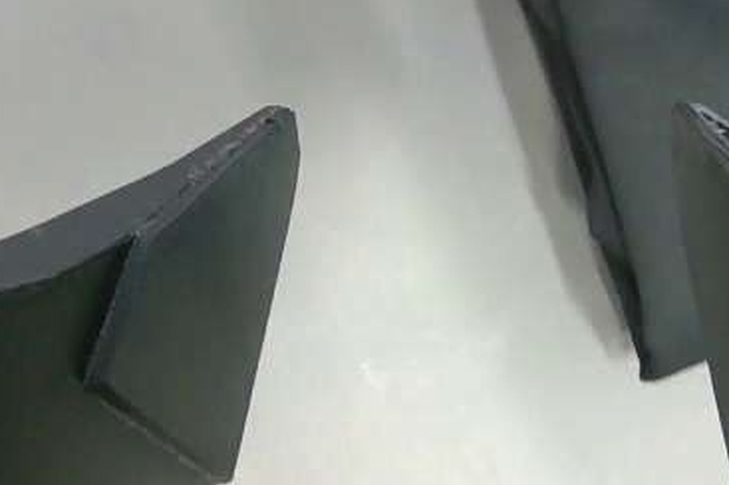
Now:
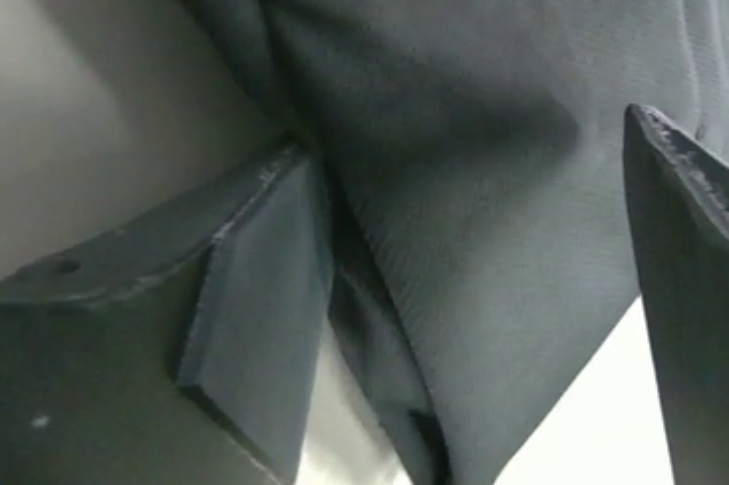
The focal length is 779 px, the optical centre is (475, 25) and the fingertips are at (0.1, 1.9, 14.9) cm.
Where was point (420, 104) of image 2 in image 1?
[651, 51]
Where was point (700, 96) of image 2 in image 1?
out of view
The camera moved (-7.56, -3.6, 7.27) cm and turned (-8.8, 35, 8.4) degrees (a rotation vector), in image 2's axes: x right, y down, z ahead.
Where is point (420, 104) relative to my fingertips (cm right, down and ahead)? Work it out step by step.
Same point in image 1: (651, 51)
Lens distortion: small
Corrected for the turn = (651, 51) rotated by (8.8, -35, -8.4) degrees = (149, -65)
Shift in x = 149 - 420 = -271 px
Pixels from centre = 149 - 475 = -326 px
Depth = (focal length · move right - pixels from centre · move ahead) / shift = (779 · (-7.56) - (-326) · 7.27) / (-271) = (-5889.24 - (-2370.02)) / (-271) = -3519.22 / (-271) = 13.0 cm
Right of the camera = (x - centre x) · depth / focal length = (420 - 475) · 13.0 / 779 = -0.9 cm
Down from the camera = (y - centre y) · depth / focal length = (104 - 25) · 13.0 / 779 = 1.3 cm
From the fingertips = (right, down, depth) - fingertips = (-0.9, 1.3, 13.0) - (0.1, 1.9, 14.9) = (-1.0, -0.6, -1.9) cm
Would the fingertips close on that exact spot? no
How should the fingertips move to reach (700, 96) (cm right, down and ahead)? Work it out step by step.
Same point in image 1: out of view, so can't triangulate
Estimated depth ≈ 21.7 cm
Right of the camera = (x - centre x) · depth / focal length = (700 - 475) · 21.7 / 779 = 6.3 cm
Down from the camera = (y - centre y) · depth / focal length = (96 - 25) · 21.7 / 779 = 2.0 cm
From the fingertips = (right, down, depth) - fingertips = (6.3, 2.0, 21.7) - (0.1, 1.9, 14.9) = (6.2, 0.1, 6.8) cm
Would the fingertips close on that exact spot? no
